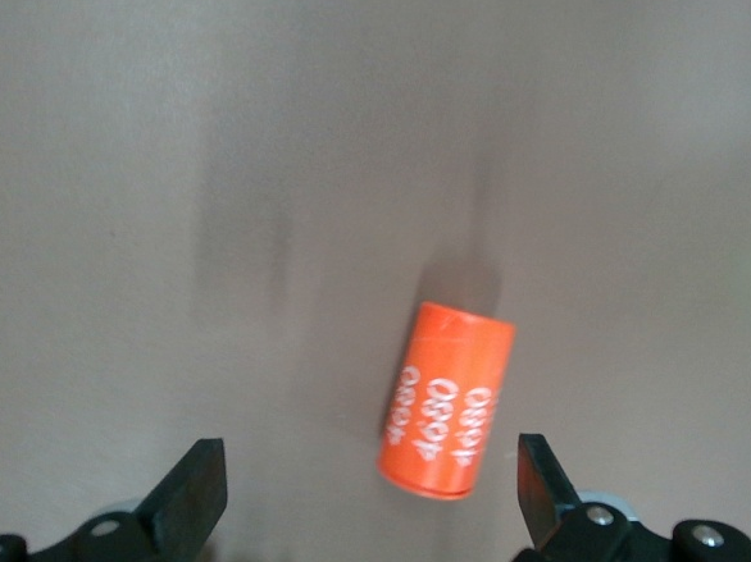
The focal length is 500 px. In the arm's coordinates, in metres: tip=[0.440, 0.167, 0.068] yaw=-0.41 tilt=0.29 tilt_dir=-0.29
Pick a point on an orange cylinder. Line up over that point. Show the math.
Orange cylinder: pixel (440, 420)
Spot straight below the gripper: (337, 381)
Gap right in the picture ≈ 0.037 m
Gap up in the picture ≈ -0.010 m
Picture right, in the arm's axes = (cos(yaw), sin(yaw)) = (cos(-0.41), sin(-0.41)) = (0.917, -0.399)
Picture up, in the arm's axes = (-sin(yaw), cos(yaw)) = (0.399, 0.917)
Move = gap right × picture right + gap up × picture up = 0.037 × (0.917, -0.399) + (-0.010) × (0.399, 0.917) = (0.030, -0.024) m
Goal = tip + move = (0.440, 0.167) + (0.030, -0.024) = (0.470, 0.143) m
Length of the move = √(0.030² + (-0.024)²) = 0.038 m
Lined up before moving (within 0.02 m)? 0.038 ≥ 0.02, so no
